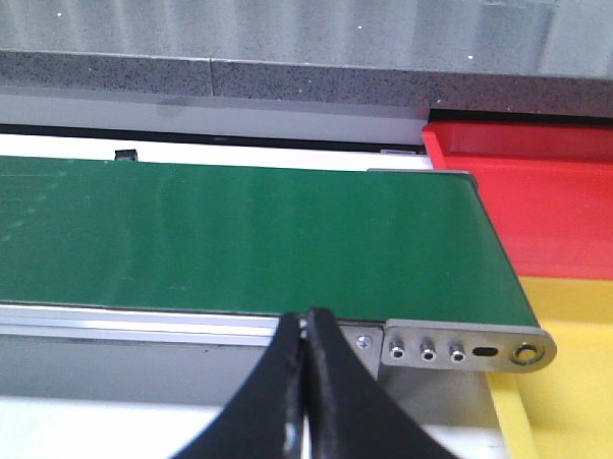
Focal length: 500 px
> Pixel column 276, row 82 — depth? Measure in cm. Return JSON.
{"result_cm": 49.6}
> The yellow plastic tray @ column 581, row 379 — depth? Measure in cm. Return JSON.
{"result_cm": 30.2}
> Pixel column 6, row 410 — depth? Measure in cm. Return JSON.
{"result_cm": 27.8}
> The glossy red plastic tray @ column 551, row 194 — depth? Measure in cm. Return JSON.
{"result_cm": 47.5}
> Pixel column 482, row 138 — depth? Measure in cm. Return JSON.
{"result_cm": 52.3}
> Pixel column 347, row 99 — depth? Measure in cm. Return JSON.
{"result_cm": 50.1}
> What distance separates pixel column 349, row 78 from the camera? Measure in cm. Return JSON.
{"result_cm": 48.8}
